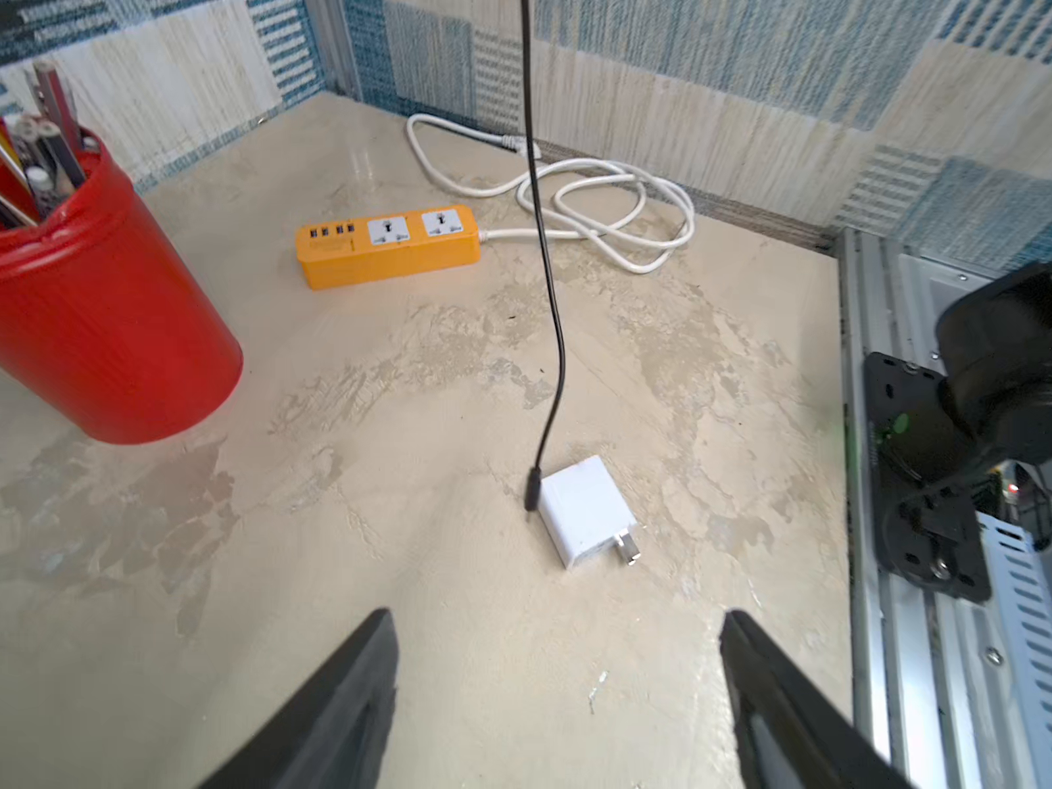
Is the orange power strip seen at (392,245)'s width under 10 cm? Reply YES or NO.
YES
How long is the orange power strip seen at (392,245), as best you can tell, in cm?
15.8 cm
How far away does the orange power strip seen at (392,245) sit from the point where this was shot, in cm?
40.3 cm
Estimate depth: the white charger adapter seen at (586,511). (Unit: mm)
280 mm
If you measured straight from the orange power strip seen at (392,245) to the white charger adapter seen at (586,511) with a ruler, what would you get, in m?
0.286 m
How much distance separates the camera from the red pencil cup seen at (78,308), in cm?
22.9 cm
